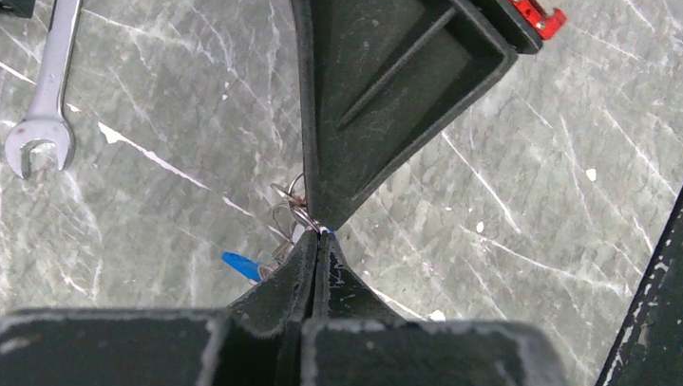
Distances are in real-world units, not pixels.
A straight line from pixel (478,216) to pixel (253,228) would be 176 millimetres long.
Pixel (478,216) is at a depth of 325 millimetres.
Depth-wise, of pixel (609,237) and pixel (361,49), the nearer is pixel (361,49).
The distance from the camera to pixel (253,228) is 312 millimetres.
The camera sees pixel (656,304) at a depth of 323 millimetres.
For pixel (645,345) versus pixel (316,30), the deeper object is pixel (645,345).
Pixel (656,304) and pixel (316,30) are 356 millimetres apart.
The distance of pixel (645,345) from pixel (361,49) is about 342 millimetres.
